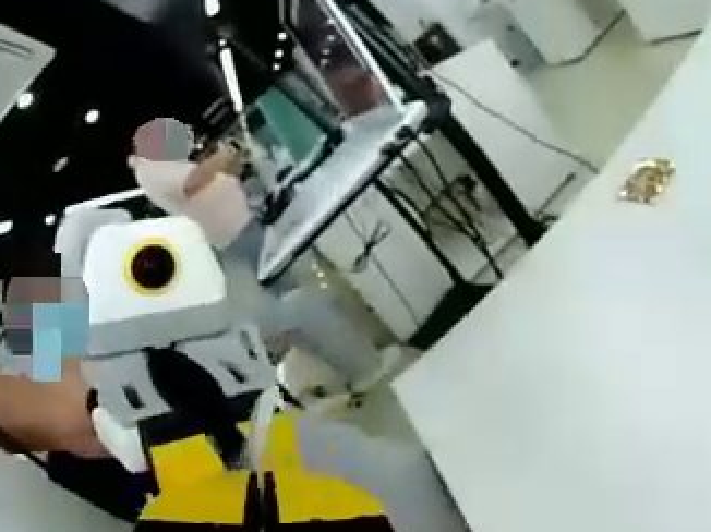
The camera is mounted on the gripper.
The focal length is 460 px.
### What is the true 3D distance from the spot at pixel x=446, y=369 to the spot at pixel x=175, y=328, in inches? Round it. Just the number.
12

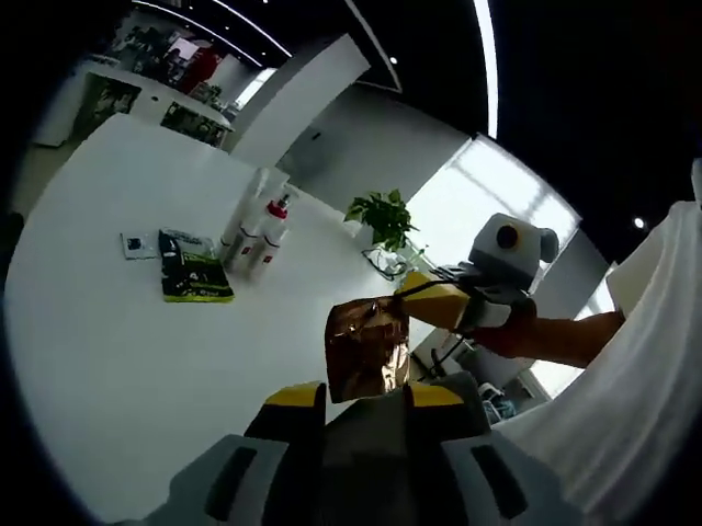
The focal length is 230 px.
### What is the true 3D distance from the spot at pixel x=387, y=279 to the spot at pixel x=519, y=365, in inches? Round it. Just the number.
52

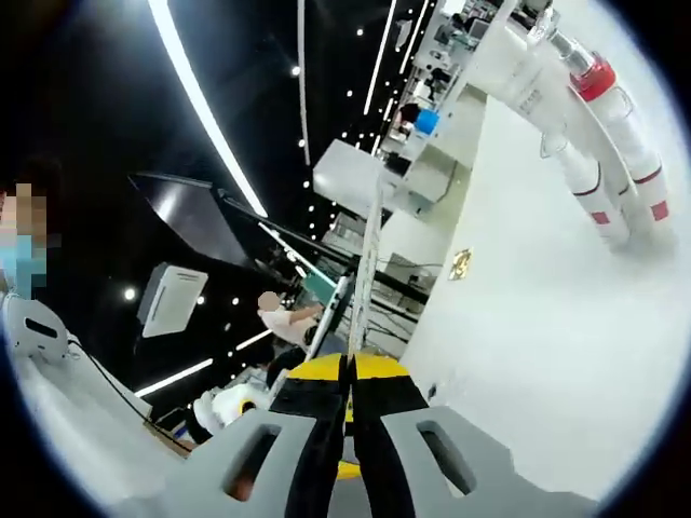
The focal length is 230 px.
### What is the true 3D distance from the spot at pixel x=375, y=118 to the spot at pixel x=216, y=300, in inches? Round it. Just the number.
220

